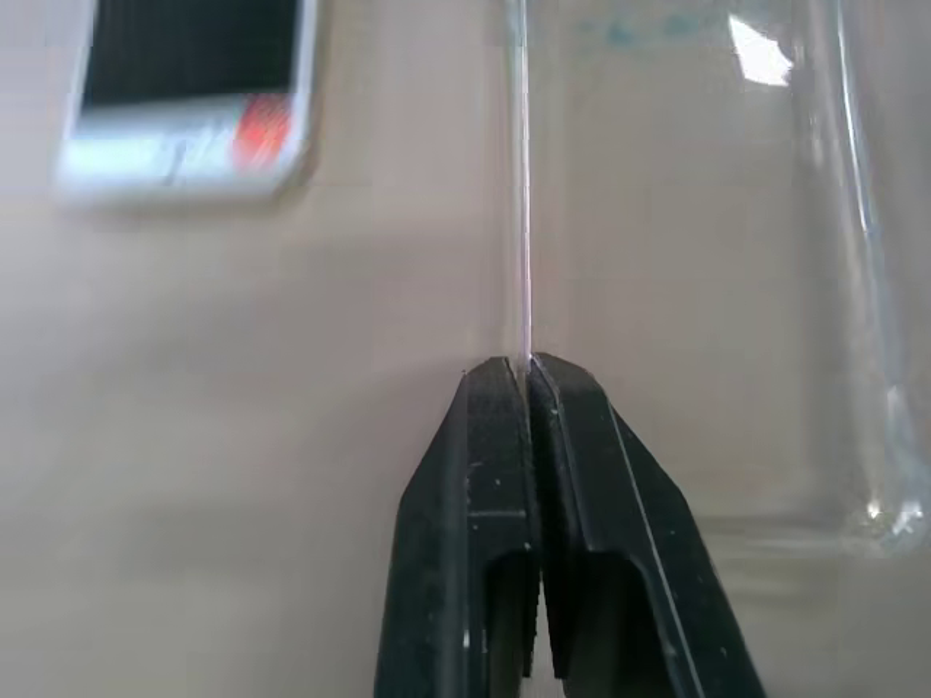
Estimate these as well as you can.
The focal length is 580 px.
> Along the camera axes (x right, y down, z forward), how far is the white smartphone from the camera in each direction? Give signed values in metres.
(-0.058, -0.054, 0.121)
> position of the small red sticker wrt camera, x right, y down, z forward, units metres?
(-0.042, -0.047, 0.118)
